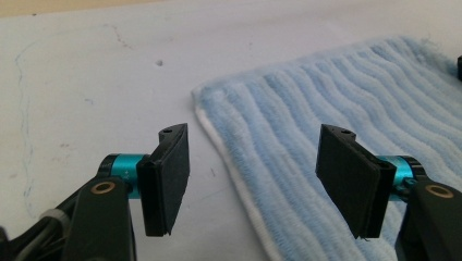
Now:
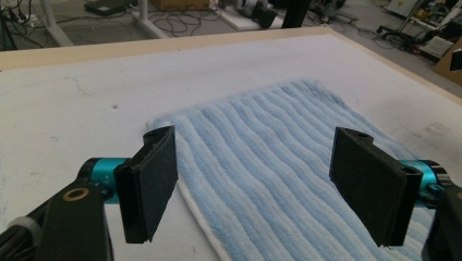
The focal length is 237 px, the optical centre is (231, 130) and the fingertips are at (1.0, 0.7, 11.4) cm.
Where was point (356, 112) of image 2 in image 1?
out of view
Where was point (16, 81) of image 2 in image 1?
[51, 27]
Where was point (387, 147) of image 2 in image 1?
out of view
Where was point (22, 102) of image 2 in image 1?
[55, 54]
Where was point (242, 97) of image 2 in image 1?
[318, 60]
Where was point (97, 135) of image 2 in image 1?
[137, 99]
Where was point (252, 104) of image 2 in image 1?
[332, 71]
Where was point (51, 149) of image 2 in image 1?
[85, 115]
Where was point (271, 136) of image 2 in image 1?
[362, 119]
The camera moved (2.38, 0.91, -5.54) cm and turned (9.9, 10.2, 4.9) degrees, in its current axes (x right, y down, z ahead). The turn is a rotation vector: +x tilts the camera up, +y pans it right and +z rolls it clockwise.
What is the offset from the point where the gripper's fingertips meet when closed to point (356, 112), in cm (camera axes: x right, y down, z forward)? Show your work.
Same point in image 1: out of view, so can't triangulate
Depth by eye ≈ 32.1 cm
Right of the camera ≈ 17.1 cm
Down from the camera ≈ -2.5 cm
Offset = (right, down, depth) - fingertips = (17.1, -2.5, 32.1) - (1.0, 0.7, 11.4) = (16.1, -3.2, 20.7) cm
If I closed now, would that point be between the fingertips? no
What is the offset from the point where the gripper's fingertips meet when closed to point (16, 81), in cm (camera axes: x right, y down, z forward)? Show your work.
Same point in image 1: (51, 27)
Lens distortion: small
With the camera's turn undone = (51, 27) rotated by (-9.9, -10.2, -4.9) degrees = (-21, 79)
Shift in x = -21 - 16 = -37 px
Pixels from centre = -21 - 231 = -252 px
Depth = (focal length * move right - pixels from centre * move ahead) / shift = (237 * 2.38 - (-252) * (-5.54)) / (-37) = (564.06 - 1396.08) / (-37) = -832.02 / (-37) = 22.5 cm
Right of the camera ≈ -20.5 cm
Down from the camera ≈ -4.8 cm
Offset = (right, down, depth) - fingertips = (-20.5, -4.8, 22.5) - (1.0, 0.7, 11.4) = (-21.5, -5.5, 11.1) cm
If I closed now, would that point be between the fingertips? no
